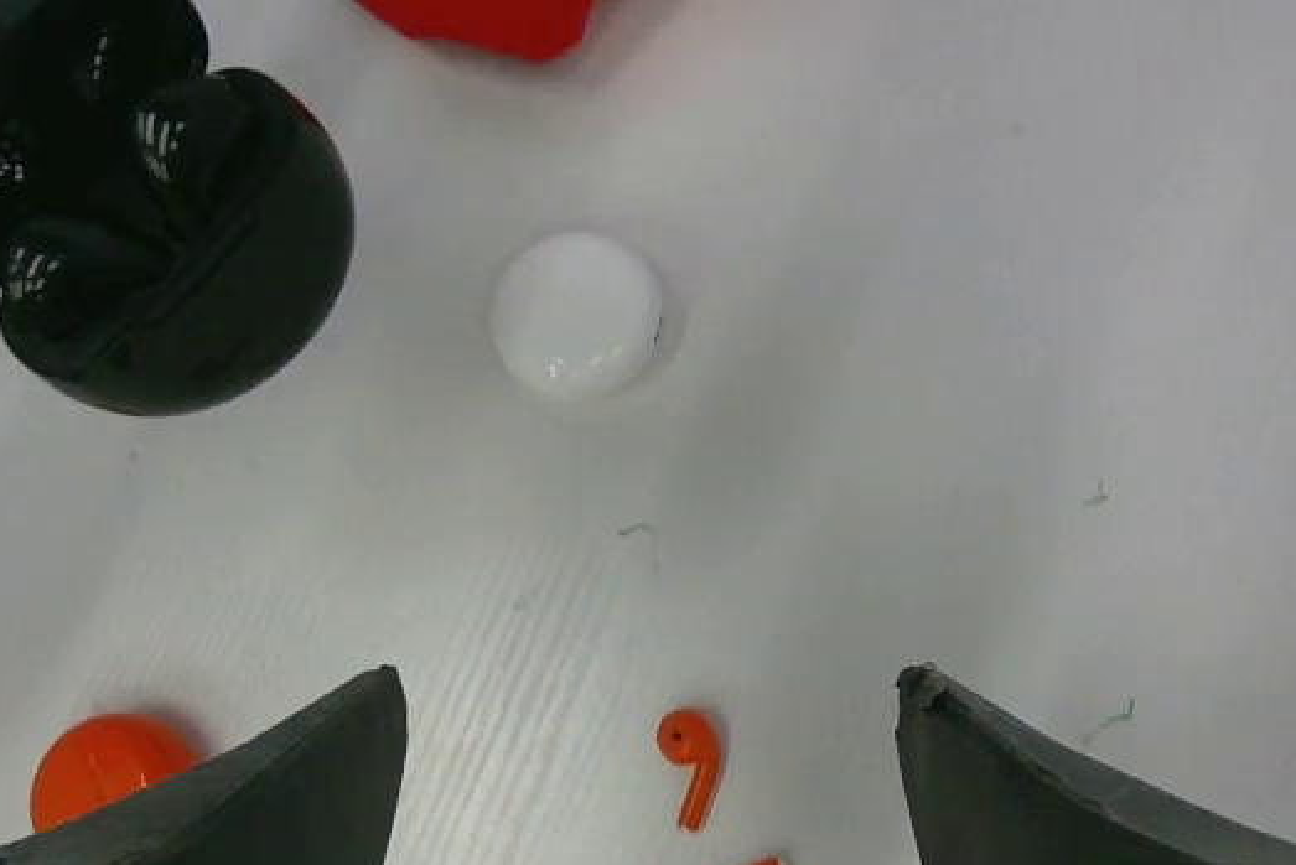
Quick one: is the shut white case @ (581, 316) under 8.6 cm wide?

yes

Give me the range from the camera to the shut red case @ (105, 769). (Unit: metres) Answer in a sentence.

From where the picture was taken, the shut red case @ (105, 769) is about 0.275 m away.

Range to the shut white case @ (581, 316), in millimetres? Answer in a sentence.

The range from the camera to the shut white case @ (581, 316) is 267 mm.

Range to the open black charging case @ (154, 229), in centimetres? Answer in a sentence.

Along the camera's viewing axis, the open black charging case @ (154, 229) is 11.7 cm out.

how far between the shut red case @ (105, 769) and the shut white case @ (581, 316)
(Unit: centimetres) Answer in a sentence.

The shut red case @ (105, 769) and the shut white case @ (581, 316) sit about 18.7 cm from each other.

